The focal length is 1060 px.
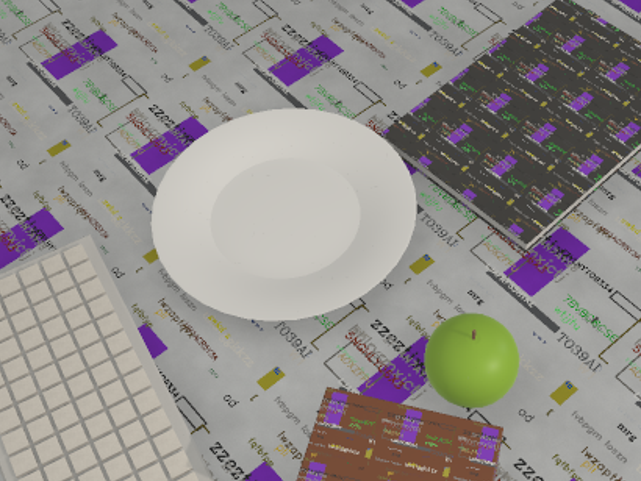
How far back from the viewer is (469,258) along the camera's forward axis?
86.3cm

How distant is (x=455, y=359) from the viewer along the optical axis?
74.3 centimetres

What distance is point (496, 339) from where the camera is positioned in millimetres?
748

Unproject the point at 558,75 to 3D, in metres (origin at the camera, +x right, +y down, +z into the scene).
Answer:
(0.217, -0.150, 0.955)

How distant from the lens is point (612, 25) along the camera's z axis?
0.99 m

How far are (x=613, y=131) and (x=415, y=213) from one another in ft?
0.64

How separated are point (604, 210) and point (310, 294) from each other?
0.26m

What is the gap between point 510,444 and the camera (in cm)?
76.7

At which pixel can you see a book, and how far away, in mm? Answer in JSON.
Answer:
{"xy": [543, 119], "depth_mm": 926}

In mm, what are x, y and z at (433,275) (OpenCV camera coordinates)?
(92, 28, 855)

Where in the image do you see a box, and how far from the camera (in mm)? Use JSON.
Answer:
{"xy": [399, 478], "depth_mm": 679}

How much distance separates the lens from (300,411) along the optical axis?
0.79 m

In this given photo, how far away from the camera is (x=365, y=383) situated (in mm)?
804

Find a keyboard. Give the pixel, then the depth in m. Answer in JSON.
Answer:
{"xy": [86, 428], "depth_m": 0.784}

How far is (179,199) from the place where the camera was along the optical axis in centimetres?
90.3

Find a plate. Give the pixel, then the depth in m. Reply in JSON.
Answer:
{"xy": [283, 214], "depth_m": 0.896}

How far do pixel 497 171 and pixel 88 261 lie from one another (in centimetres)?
34.8
